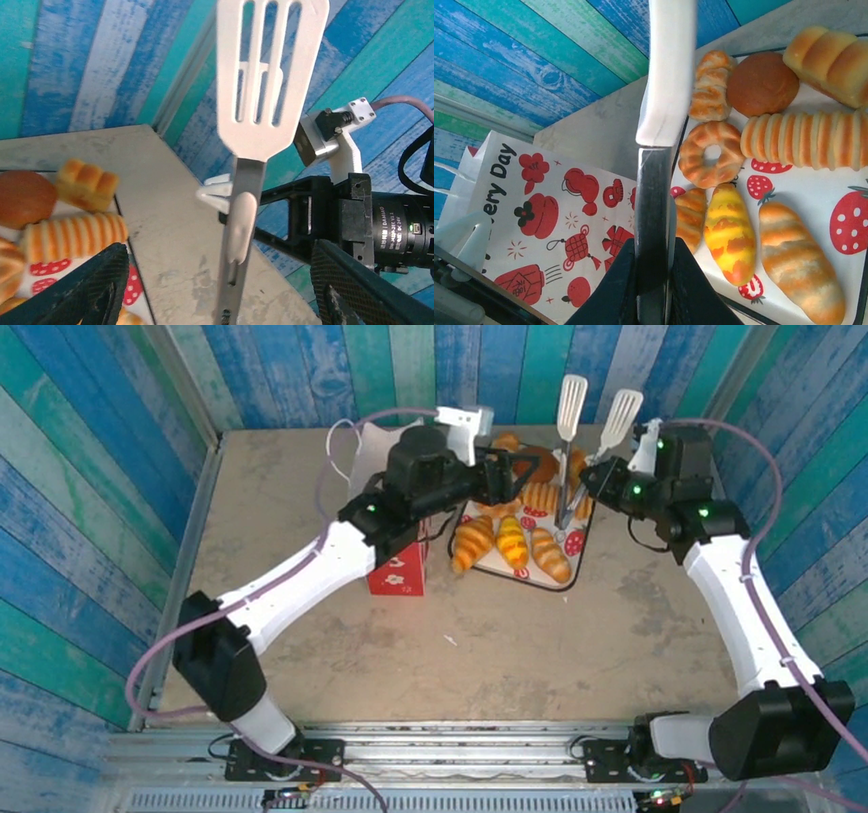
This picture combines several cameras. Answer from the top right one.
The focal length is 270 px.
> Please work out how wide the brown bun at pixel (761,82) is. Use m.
0.091
